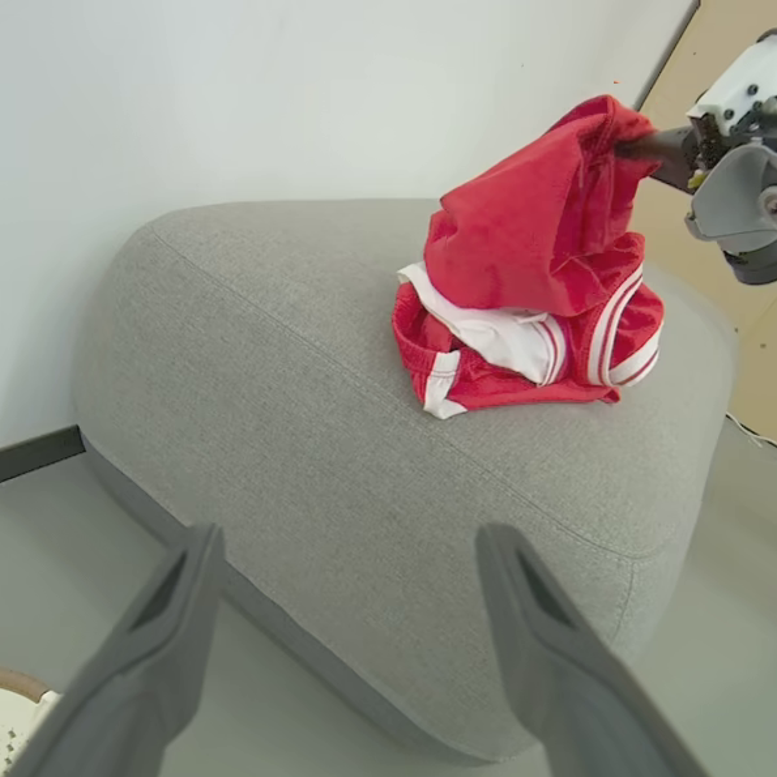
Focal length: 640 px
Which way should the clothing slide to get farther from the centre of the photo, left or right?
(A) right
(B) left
A
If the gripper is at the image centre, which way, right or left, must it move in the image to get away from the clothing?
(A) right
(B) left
B
